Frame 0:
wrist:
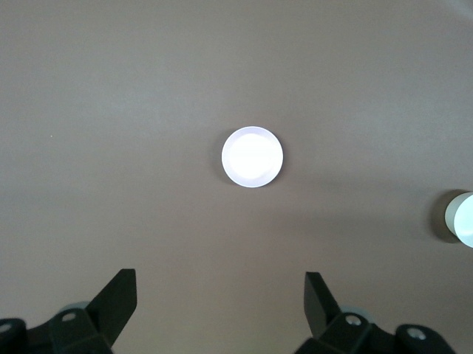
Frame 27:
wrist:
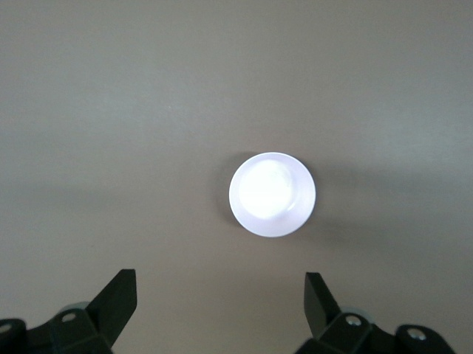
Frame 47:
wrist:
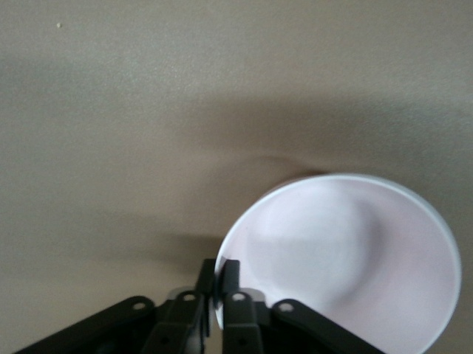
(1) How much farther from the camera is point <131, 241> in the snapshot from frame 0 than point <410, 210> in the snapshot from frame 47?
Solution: 49.6 centimetres.
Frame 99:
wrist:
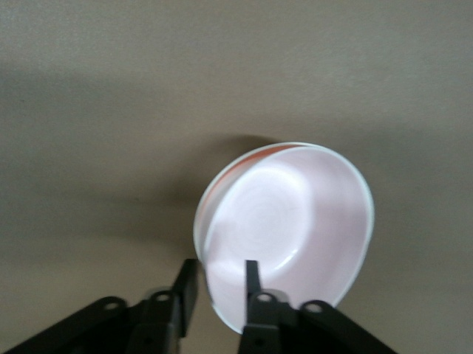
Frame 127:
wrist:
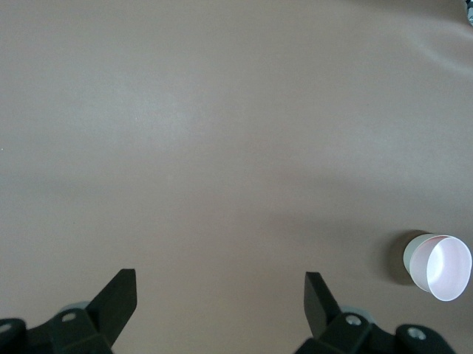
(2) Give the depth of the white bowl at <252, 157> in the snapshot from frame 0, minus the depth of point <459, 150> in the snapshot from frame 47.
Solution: 43.8 centimetres.
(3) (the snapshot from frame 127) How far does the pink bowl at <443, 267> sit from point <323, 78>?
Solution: 43.9 centimetres.
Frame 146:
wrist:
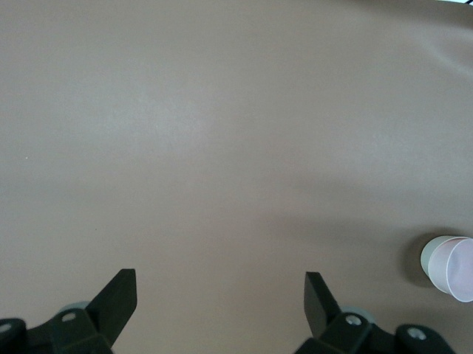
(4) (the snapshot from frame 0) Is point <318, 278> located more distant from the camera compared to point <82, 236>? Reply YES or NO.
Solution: NO.
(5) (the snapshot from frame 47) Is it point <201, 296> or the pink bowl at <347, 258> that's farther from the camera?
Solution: The pink bowl at <347, 258>.
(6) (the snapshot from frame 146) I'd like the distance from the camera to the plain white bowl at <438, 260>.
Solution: 54.4 centimetres.
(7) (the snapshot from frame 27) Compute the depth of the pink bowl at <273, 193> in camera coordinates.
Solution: 43.5 centimetres.
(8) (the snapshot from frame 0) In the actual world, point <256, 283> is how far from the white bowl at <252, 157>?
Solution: 28.0 centimetres.
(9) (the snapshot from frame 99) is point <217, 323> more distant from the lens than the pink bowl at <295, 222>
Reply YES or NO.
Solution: YES.
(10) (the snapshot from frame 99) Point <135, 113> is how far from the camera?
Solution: 19.4 centimetres.
